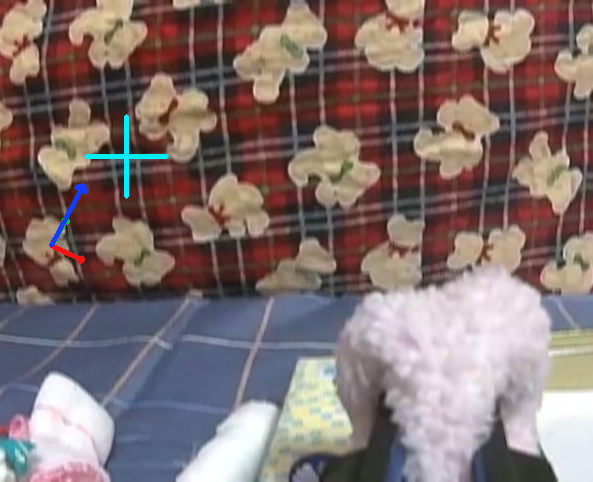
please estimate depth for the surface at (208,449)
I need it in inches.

9.9 inches

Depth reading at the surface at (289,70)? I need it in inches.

17.3 inches

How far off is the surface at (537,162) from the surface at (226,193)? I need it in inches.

11.2 inches

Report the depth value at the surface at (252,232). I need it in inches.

19.2 inches

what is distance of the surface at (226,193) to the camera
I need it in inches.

18.7 inches

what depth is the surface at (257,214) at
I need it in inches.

18.9 inches

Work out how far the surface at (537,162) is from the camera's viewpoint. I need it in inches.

18.3 inches

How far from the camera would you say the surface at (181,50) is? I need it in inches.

17.2 inches

